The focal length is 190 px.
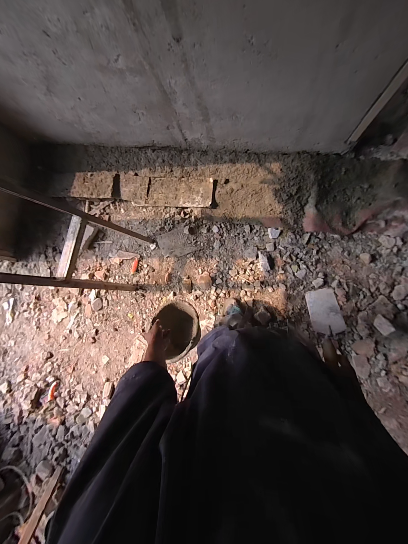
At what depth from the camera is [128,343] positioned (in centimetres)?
135.8

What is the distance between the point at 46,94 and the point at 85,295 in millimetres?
1182

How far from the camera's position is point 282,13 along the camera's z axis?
68.4 centimetres

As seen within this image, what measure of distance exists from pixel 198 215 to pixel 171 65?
743mm

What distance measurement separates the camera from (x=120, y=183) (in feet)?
4.604

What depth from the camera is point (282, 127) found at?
1.123 metres

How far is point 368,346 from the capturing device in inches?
48.66

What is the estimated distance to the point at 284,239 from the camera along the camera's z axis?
1338mm

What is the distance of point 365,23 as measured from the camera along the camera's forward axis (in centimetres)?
67.2

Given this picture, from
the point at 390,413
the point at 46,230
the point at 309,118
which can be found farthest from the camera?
the point at 46,230

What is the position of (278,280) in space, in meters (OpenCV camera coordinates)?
(0.512, 0.059, 1.325)

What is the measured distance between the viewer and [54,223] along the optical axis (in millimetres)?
1398

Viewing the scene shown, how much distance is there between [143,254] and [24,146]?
42.62 inches

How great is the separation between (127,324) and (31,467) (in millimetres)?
958

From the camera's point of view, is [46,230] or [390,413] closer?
[390,413]

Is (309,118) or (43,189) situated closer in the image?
(309,118)

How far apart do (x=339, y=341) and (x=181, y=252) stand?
122.2 centimetres

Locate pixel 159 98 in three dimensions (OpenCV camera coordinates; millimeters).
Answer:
(-239, -935, 1039)

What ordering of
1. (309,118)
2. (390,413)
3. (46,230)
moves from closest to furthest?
(309,118) < (390,413) < (46,230)

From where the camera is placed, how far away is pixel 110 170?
4.633 feet

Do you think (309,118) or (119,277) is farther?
(119,277)

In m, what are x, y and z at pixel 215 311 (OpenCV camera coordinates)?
(0.077, 0.270, 1.331)

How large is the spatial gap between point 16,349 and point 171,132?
5.927 ft
